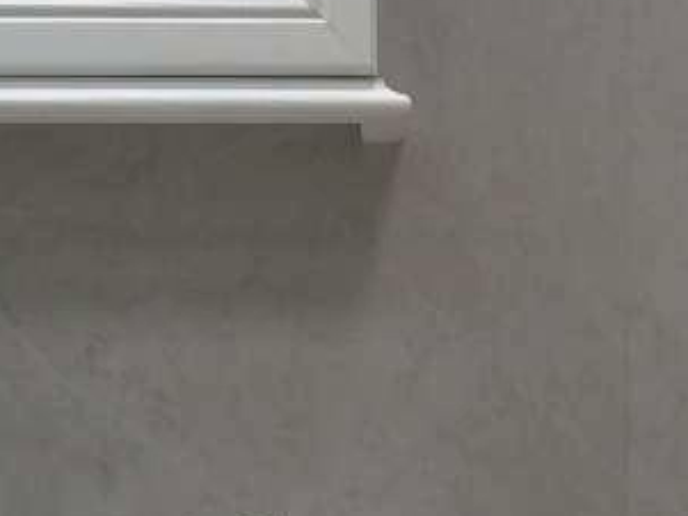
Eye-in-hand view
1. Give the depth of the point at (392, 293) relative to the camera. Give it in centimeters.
around 62.6 cm
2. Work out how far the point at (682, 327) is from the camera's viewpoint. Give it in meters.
around 0.613 m
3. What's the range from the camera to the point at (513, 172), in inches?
around 24.2 in
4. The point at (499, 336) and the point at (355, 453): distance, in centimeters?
around 13.3 cm
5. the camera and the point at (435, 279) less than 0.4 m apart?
nope
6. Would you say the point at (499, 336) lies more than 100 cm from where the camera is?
nope
